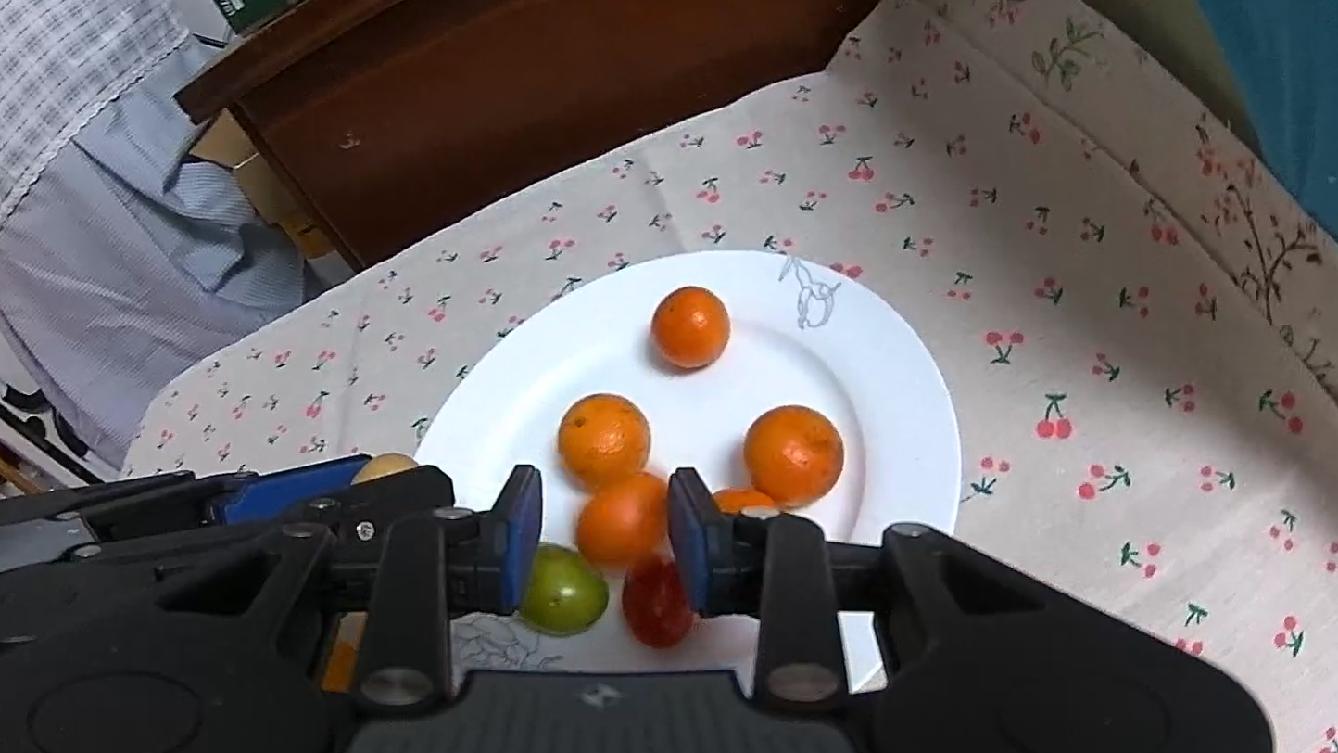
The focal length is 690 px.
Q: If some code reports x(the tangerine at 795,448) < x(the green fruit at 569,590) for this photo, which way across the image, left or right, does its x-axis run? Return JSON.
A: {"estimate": "left"}
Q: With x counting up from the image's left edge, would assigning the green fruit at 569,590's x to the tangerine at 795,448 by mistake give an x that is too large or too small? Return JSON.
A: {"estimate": "too small"}
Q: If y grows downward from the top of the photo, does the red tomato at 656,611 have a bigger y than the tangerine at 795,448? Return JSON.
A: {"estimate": "yes"}
